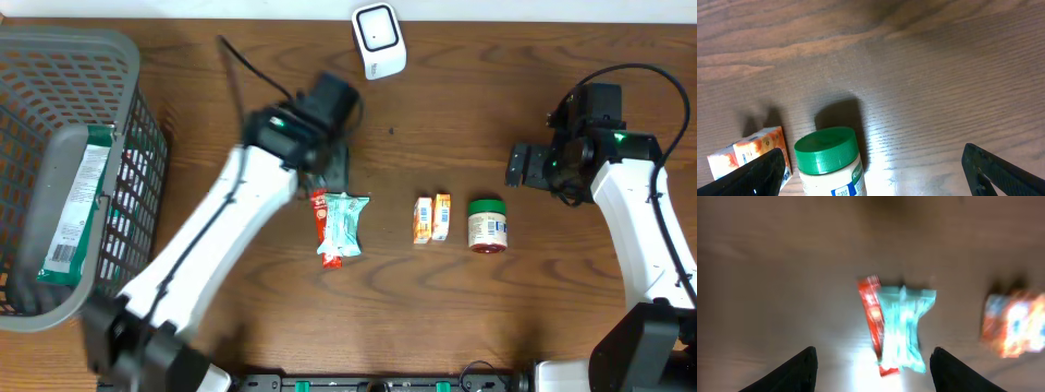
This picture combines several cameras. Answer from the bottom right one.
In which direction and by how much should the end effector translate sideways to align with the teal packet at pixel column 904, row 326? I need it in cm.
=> Right 5.2 centimeters
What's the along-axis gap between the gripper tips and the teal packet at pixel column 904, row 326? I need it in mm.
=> 161 millimeters
